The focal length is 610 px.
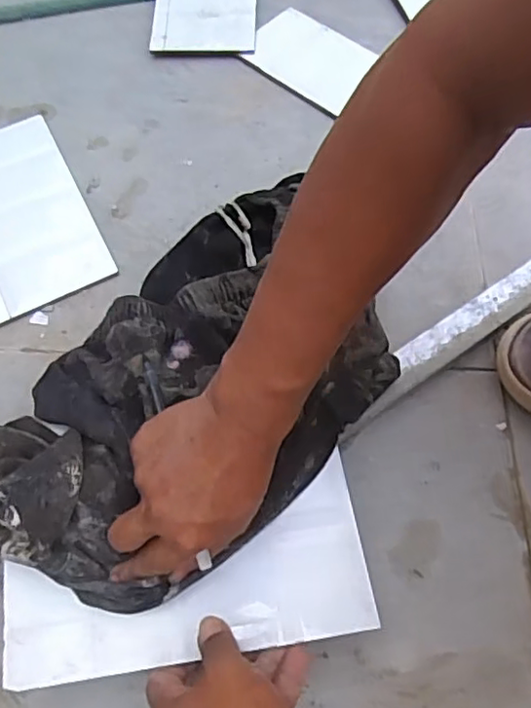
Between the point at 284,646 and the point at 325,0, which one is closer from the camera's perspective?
the point at 284,646

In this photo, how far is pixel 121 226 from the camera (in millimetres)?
615

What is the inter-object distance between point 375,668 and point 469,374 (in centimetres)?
24.7

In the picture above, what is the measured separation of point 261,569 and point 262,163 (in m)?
0.42

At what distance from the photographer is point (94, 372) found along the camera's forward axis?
1.520 feet

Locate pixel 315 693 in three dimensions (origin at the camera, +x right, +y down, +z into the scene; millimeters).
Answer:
(33, 237, 455)

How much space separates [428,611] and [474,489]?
10.1 centimetres

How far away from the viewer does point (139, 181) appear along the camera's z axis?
25.09 inches

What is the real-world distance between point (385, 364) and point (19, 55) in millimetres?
565

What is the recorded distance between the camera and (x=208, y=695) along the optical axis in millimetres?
349

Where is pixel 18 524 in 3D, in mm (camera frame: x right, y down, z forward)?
(-159, 108, 390)

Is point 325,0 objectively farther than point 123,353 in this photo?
Yes

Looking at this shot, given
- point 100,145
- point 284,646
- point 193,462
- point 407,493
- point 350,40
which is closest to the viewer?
point 193,462

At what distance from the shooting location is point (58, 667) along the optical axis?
0.41 meters

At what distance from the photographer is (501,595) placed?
1.591 feet

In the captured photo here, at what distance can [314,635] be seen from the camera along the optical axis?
419mm

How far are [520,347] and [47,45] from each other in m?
0.63

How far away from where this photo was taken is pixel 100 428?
43.5 centimetres

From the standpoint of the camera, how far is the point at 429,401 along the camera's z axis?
1.788ft

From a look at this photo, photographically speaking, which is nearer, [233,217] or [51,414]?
[51,414]

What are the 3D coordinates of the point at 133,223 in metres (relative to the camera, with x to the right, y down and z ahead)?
(-0.138, -0.137, 0.616)

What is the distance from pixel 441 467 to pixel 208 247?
271mm

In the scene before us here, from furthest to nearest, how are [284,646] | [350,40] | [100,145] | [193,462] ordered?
[350,40], [100,145], [284,646], [193,462]
